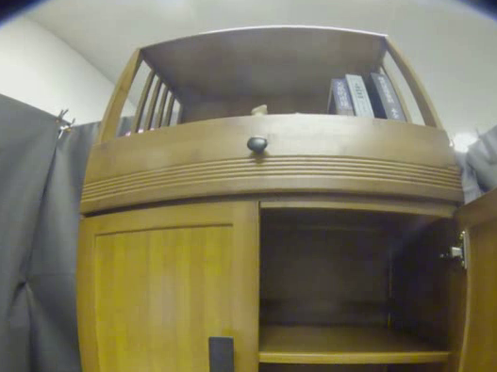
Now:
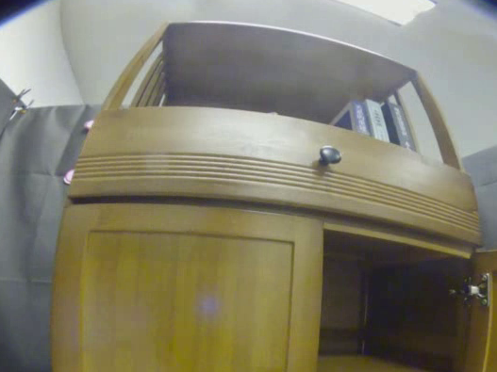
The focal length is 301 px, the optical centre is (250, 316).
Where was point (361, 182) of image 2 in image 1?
[301, 159]
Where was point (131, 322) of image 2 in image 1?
[120, 300]
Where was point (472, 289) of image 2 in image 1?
[454, 251]
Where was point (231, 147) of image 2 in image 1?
[179, 156]
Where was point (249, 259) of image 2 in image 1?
[198, 243]
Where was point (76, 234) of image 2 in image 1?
[88, 238]
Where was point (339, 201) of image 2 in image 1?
[273, 181]
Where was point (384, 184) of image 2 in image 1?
[328, 156]
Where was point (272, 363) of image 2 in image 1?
[224, 329]
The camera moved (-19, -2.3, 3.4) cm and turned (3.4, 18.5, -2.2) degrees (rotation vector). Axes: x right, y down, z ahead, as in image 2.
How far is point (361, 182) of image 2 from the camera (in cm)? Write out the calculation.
Match in image 1: (301, 159)
Lens distortion: too large to triangulate
Estimated depth ~ 34.9 cm
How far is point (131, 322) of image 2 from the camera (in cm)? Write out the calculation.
Match in image 1: (120, 300)
Lens distortion: too large to triangulate
Estimated depth ~ 30.9 cm
